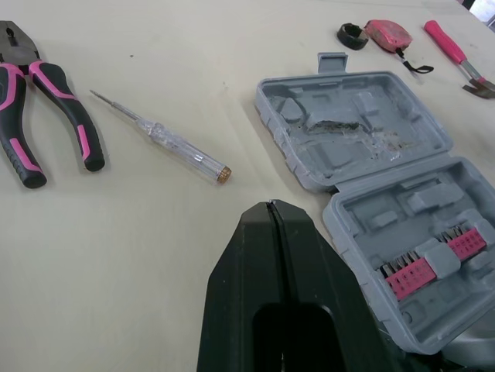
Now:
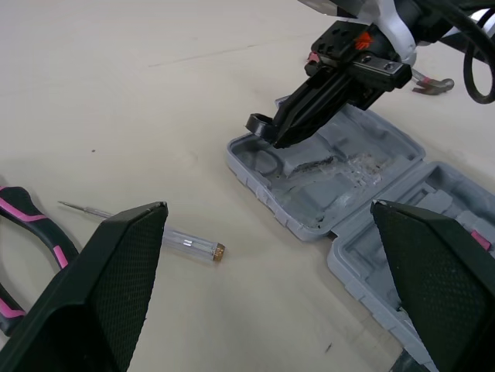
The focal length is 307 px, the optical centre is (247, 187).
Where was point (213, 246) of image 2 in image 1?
[221, 167]
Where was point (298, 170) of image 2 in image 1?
[321, 125]
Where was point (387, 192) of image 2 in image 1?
[401, 169]
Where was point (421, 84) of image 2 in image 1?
[473, 83]
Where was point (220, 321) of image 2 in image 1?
[209, 233]
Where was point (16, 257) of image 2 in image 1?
[43, 127]
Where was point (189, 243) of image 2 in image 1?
[200, 159]
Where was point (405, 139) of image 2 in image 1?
[436, 128]
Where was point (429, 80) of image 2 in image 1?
[484, 81]
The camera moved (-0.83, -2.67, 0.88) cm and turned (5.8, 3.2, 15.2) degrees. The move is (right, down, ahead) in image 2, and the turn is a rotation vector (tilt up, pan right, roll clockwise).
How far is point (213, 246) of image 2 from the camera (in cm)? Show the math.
Same point in image 1: (221, 167)
Lens distortion: small
Without the rotation = (221, 167) rotated by (-5.8, -3.2, -15.2) degrees = (204, 208)
Parallax in y = 208 - 246 = -38 px
Pixels from centre = 208 - 187 = 21 px
Depth = (focal length * move down - pixels from centre * move ahead) / parallax = (307 * (-2.67) - 21 * 0.88) / (-38) = (-819.69 - 18.48) / (-38) = -838.17 / (-38) = 22.1 cm
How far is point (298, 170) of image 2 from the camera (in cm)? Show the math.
Same point in image 1: (321, 125)
Lens distortion: small
Without the rotation = (321, 125) rotated by (-5.8, -3.2, -15.2) degrees = (288, 143)
Parallax in y = 143 - 170 = -27 px
Pixels from centre = 143 - 187 = -44 px
Depth = (focal length * move down - pixels from centre * move ahead) / parallax = (307 * (-2.67) - (-44) * 0.88) / (-27) = (-819.69 - (-38.72)) / (-27) = -780.97 / (-27) = 28.9 cm
